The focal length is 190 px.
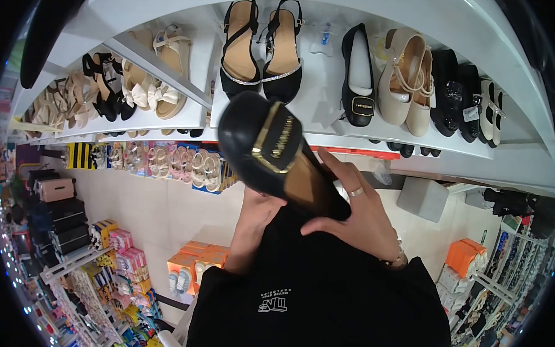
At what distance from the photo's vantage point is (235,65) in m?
0.349

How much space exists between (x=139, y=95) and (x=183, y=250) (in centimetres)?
140.4

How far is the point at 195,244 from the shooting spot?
1.500 metres

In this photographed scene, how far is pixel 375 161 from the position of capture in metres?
1.377

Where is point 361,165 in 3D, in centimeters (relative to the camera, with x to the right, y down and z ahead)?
(66.1, -5.7, 140.8)

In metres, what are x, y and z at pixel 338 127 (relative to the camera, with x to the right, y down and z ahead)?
(0.135, -0.101, 0.400)

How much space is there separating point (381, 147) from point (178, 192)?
5.267 feet

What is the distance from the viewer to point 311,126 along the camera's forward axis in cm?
40.3

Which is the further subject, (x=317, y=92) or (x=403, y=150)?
(x=403, y=150)

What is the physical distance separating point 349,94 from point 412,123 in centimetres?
18.0

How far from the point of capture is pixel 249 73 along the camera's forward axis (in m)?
0.364

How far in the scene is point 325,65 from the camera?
400mm

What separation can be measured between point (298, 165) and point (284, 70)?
255 mm

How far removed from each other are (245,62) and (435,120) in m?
0.507

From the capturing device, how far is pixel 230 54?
0.329 meters

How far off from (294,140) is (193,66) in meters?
0.426

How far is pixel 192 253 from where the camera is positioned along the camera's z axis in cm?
136.3

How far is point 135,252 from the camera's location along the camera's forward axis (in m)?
1.490

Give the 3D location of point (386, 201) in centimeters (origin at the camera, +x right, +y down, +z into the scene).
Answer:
(90.2, 23.7, 138.7)
